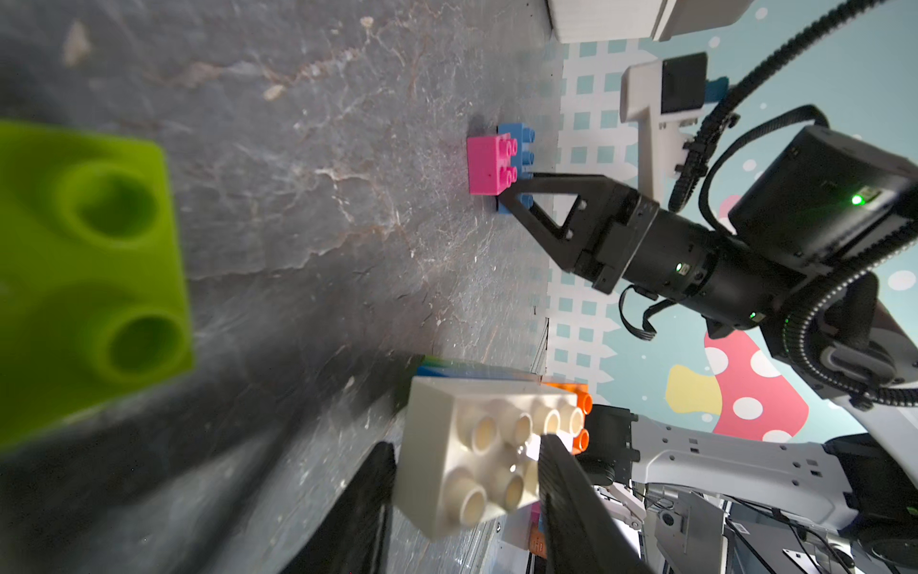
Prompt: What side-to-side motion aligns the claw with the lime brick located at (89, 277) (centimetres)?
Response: 4.4 cm left.

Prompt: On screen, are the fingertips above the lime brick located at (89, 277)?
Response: No.

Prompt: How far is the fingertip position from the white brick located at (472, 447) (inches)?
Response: 0.4 in.

